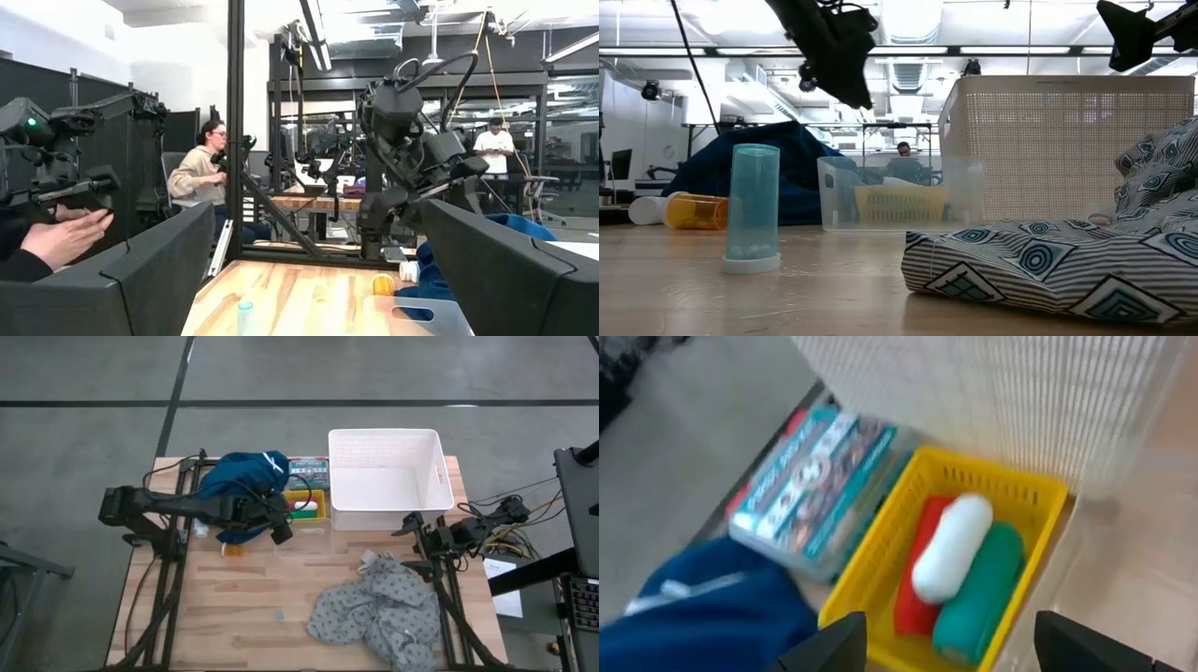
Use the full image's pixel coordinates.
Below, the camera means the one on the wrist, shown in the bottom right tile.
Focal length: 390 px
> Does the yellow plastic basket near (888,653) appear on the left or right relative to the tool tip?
Going by the photo, left.
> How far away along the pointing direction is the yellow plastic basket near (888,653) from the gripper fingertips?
4.8 in ahead.
